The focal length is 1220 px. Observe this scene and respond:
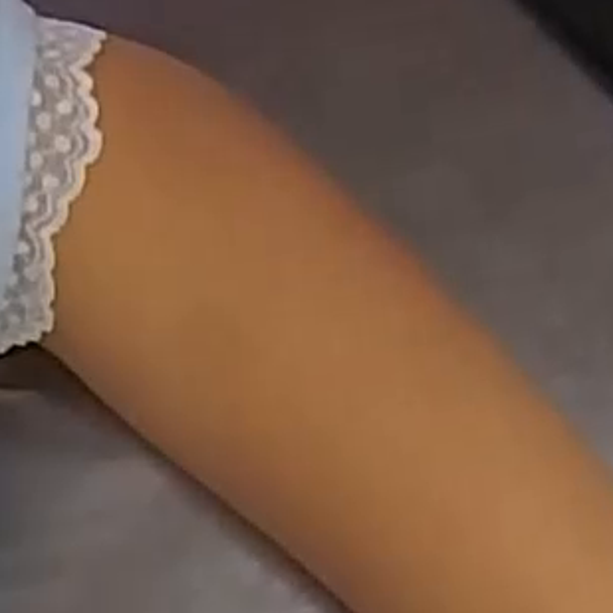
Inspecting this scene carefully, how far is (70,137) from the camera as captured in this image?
0.849ft

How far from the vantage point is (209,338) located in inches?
9.56

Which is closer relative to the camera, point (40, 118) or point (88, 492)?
point (40, 118)

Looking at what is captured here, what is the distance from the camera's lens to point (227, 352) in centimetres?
24.2

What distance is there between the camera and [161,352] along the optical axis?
0.248 metres

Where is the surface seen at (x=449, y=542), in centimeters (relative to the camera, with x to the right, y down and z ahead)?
(2.6, 4.2, 22.3)

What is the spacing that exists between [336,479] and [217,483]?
1.32 inches

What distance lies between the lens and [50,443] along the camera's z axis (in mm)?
337

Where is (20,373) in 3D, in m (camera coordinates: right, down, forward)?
(-0.073, 0.017, 0.329)

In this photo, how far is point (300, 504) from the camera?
244 millimetres

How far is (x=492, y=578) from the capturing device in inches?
8.50

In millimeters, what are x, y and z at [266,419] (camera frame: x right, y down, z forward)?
(-7, 22, 242)

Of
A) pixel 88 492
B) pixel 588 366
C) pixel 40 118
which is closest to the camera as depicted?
pixel 40 118

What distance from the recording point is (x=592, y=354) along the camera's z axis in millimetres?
299

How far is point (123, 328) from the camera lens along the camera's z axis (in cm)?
25.3

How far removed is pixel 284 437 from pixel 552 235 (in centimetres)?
11.1

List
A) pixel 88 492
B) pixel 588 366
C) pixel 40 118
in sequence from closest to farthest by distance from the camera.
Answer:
pixel 40 118 → pixel 588 366 → pixel 88 492

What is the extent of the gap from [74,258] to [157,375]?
0.030 m

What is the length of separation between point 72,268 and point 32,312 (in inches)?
0.78

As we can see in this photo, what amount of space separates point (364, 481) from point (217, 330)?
0.133 ft

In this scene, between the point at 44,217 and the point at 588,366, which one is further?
the point at 588,366

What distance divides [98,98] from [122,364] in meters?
0.056
